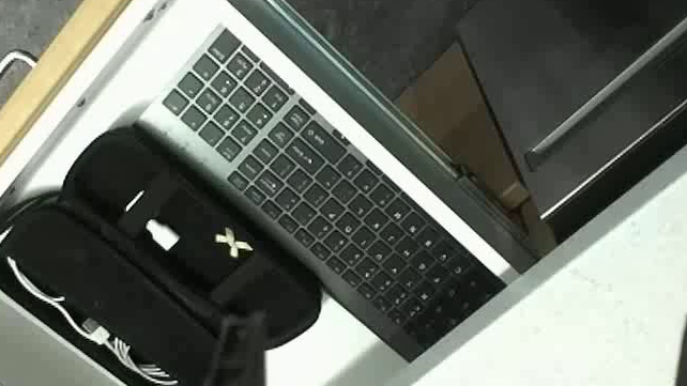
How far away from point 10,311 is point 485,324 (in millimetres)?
455

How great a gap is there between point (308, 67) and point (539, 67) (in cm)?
33.7

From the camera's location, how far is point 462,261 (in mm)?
666

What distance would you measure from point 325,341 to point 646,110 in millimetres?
334

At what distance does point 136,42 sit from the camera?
58.3cm

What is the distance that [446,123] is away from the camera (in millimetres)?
1002

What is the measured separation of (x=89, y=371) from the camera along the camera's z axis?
750mm

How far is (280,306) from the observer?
2.217 ft

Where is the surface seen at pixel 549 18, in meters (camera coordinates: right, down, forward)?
(0.225, -0.190, 0.887)

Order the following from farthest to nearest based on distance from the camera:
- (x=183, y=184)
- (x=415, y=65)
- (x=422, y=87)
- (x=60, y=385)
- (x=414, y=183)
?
1. (x=415, y=65)
2. (x=422, y=87)
3. (x=60, y=385)
4. (x=183, y=184)
5. (x=414, y=183)

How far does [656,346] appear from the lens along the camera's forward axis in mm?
527

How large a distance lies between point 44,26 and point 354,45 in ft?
1.74

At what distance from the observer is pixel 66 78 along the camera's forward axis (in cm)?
53.0

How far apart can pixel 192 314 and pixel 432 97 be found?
0.55 m

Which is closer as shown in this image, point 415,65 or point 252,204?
point 252,204

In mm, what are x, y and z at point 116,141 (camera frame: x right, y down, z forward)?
(-182, -41, 628)

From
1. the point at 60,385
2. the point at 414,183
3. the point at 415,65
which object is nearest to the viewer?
the point at 414,183

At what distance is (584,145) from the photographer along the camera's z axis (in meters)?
0.59

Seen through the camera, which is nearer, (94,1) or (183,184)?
(94,1)

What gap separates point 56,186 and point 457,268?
348 millimetres

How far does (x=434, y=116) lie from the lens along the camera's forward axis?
1047mm

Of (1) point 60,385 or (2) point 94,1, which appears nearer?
(2) point 94,1

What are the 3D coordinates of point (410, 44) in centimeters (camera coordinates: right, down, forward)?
(11.0, -24.7, 133.8)
